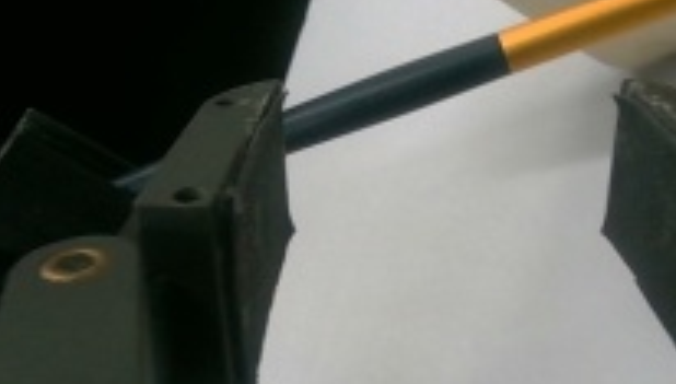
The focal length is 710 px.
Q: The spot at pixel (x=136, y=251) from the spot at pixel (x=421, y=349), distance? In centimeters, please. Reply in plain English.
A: Straight-line distance, the spot at pixel (x=136, y=251) to the spot at pixel (x=421, y=349): 22.3 cm.
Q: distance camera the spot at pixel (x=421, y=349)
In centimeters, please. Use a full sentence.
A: The depth of the spot at pixel (x=421, y=349) is 28.7 cm.
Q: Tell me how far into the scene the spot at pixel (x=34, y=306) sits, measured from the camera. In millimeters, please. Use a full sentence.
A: The spot at pixel (x=34, y=306) appears at a camera distance of 71 mm.
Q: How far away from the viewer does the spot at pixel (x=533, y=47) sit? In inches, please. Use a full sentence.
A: In this image, the depth of the spot at pixel (x=533, y=47) is roughly 4.9 in.
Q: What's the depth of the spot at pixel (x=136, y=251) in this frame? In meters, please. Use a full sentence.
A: The z-distance from the camera to the spot at pixel (x=136, y=251) is 0.079 m.
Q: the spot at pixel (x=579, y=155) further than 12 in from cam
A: No
